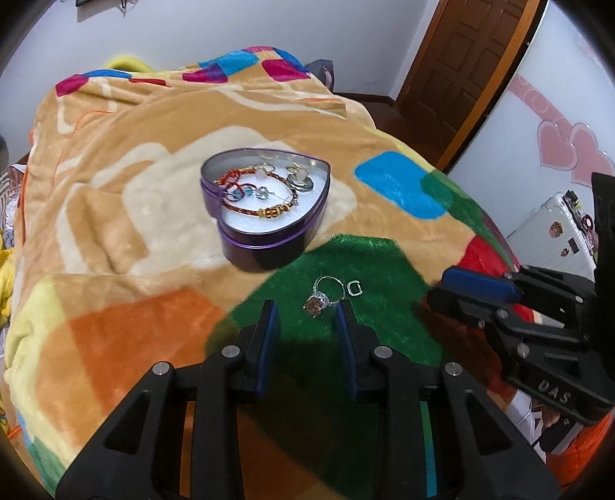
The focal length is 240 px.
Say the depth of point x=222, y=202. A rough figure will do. 152 millimetres
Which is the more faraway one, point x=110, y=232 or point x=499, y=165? Point x=499, y=165
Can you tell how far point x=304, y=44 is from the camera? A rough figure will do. 1059 millimetres
